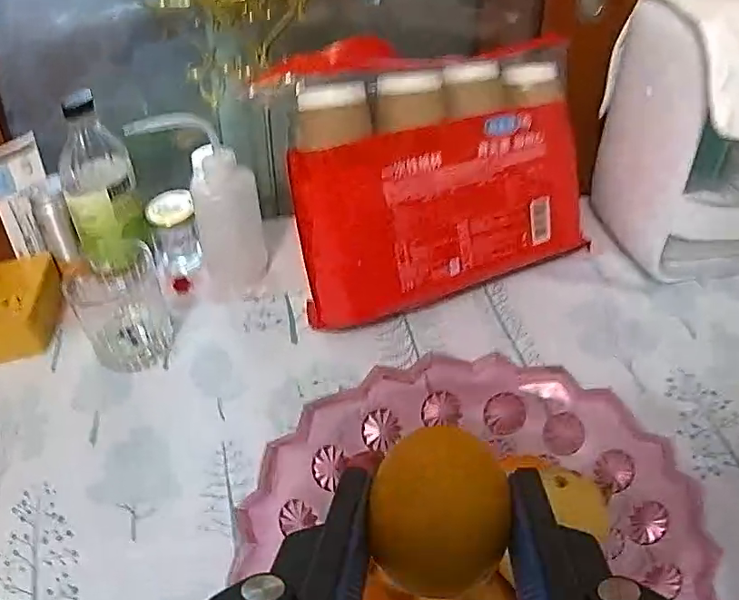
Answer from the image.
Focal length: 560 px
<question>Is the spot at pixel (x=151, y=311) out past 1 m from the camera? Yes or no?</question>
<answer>no</answer>
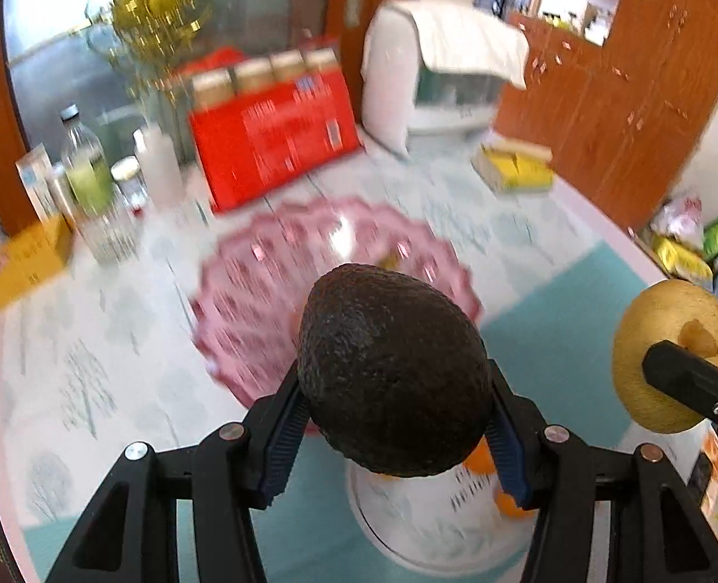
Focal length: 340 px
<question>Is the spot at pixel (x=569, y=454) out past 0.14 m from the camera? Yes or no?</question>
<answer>no</answer>
